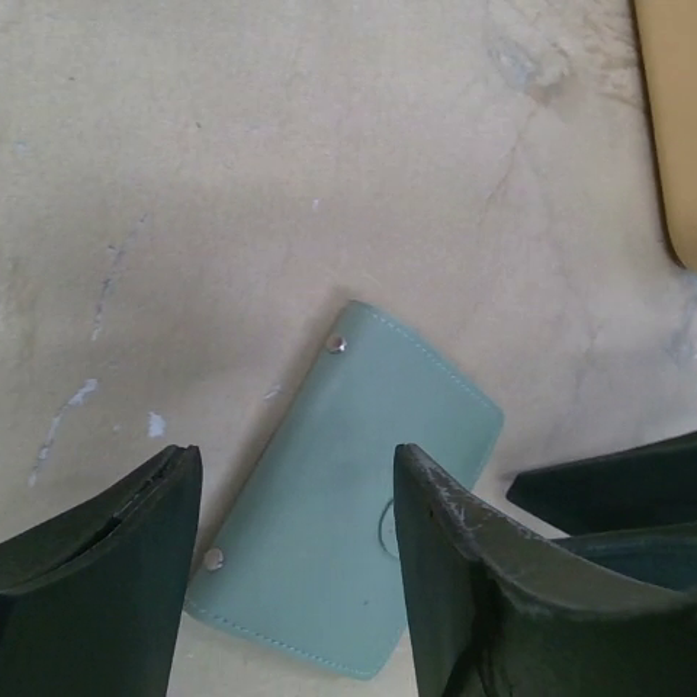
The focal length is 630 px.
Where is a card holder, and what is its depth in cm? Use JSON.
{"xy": [298, 587], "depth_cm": 18.5}
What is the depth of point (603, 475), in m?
0.226
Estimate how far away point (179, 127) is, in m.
0.167
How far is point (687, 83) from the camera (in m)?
0.256
